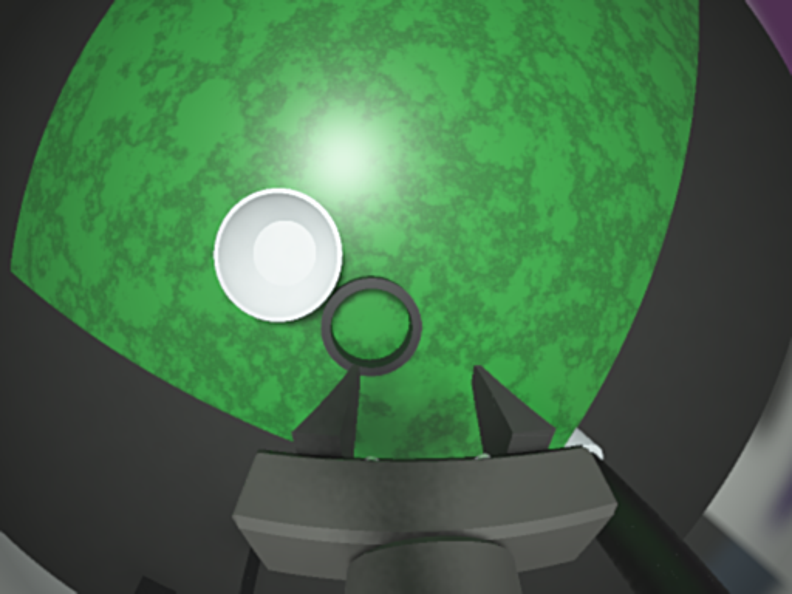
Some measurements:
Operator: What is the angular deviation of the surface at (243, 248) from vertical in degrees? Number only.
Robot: 38
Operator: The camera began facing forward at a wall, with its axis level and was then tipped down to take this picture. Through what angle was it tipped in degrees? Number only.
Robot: 78
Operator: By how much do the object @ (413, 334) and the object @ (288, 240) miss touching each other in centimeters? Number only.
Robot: 1
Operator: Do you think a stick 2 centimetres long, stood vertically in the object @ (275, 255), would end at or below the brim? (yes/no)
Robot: yes
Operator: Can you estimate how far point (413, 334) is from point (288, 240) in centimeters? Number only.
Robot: 15
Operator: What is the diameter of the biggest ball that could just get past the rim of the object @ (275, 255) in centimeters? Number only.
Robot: 11
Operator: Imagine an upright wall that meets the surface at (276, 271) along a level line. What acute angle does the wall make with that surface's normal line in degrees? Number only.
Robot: 0
